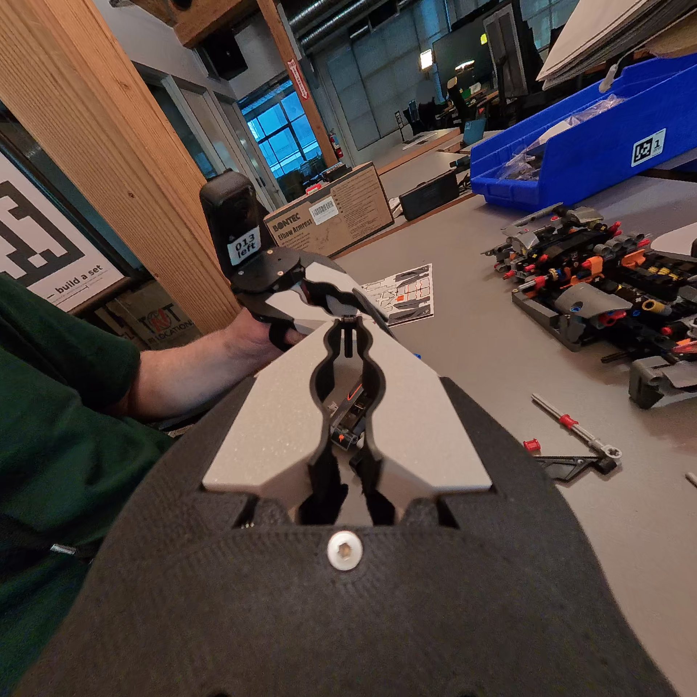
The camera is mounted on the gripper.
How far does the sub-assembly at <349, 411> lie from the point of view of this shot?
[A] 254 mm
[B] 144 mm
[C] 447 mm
A
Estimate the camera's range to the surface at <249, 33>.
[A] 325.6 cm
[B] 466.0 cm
B
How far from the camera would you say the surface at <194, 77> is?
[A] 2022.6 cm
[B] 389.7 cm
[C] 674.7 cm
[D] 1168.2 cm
B
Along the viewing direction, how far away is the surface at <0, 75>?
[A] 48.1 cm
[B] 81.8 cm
A
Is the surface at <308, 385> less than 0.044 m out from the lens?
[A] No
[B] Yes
A
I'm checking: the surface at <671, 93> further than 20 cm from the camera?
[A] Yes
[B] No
A
